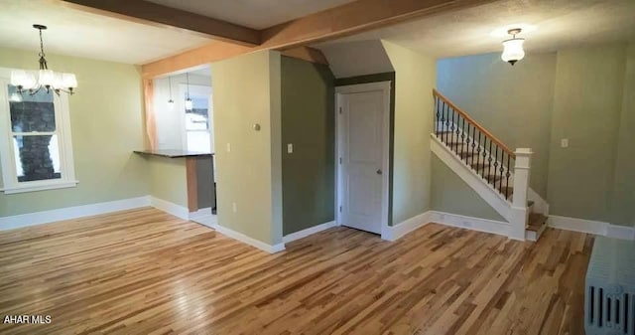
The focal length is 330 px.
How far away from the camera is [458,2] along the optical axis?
2336 mm

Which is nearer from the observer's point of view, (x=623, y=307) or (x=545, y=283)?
(x=623, y=307)

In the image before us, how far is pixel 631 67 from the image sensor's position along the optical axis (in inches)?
156

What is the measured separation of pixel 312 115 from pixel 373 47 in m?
1.15

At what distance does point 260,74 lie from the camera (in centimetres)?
375

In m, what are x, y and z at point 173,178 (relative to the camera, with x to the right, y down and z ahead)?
(-2.45, 0.19, 5.52)

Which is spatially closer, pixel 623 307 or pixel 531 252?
pixel 623 307

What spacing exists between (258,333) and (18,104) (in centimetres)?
512

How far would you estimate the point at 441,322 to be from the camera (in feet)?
8.14

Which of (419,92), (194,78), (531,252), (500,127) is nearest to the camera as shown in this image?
(531,252)

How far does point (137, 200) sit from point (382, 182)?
4565mm

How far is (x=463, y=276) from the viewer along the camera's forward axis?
323 cm

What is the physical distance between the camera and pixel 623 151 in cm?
408

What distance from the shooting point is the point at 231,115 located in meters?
4.19

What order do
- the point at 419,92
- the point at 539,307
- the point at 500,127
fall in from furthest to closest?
the point at 500,127 > the point at 419,92 > the point at 539,307

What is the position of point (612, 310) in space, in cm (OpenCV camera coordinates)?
(191, 92, 211)

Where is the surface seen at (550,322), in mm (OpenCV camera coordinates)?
(1761, 1171, 2465)

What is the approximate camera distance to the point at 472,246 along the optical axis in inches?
159

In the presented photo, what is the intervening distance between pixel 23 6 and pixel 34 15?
27cm

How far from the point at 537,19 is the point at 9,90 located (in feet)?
22.0

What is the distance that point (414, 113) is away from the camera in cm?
451

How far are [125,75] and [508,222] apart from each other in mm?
6553
